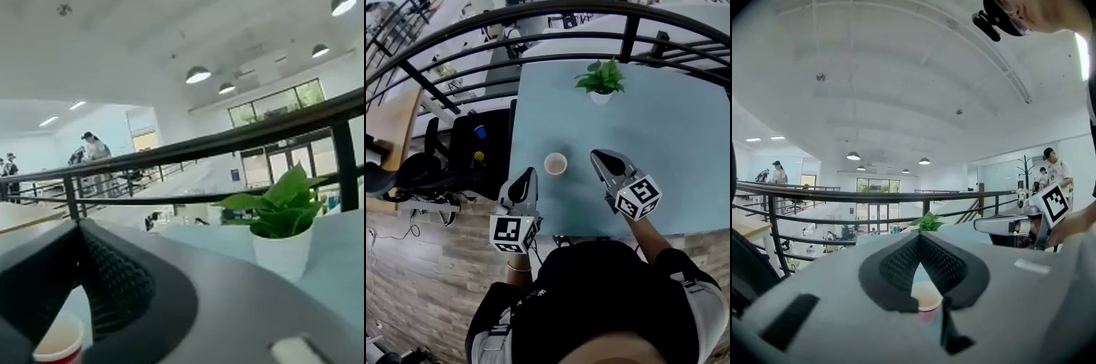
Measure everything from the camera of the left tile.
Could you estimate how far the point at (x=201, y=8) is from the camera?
~140.3 in.

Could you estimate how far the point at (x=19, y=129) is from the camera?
~166.8 in.

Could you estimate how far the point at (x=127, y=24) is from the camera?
~132.9 in.

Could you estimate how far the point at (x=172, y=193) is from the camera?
~204.5 in.

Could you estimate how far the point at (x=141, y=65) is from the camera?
~190.0 in.

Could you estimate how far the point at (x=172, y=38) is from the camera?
~172.3 in.

